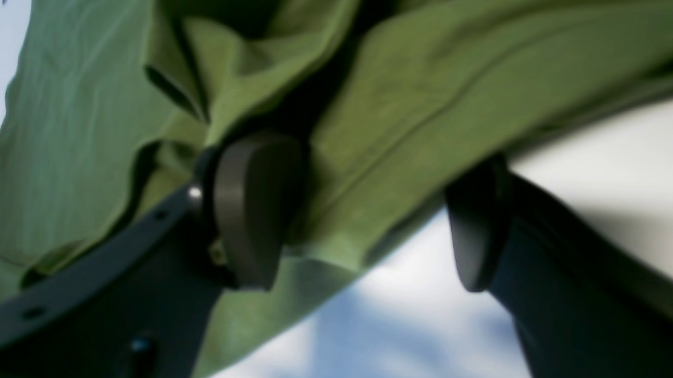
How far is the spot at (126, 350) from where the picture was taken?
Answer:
about 6.6 cm
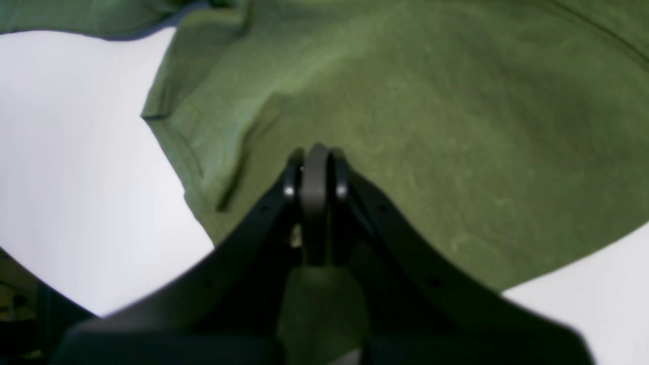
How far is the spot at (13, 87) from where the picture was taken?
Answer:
about 20.5 cm
